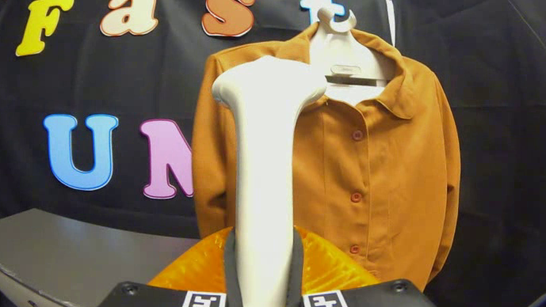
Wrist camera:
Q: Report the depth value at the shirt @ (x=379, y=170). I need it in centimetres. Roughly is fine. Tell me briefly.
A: 37 cm from the camera.
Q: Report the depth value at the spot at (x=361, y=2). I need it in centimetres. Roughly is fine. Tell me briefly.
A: 99 cm from the camera.
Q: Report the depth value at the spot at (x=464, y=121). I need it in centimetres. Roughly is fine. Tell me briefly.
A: 73 cm from the camera.
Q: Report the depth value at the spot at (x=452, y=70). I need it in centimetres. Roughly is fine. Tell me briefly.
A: 77 cm from the camera.
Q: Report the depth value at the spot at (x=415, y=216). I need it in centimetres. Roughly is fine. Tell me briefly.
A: 38 cm from the camera.
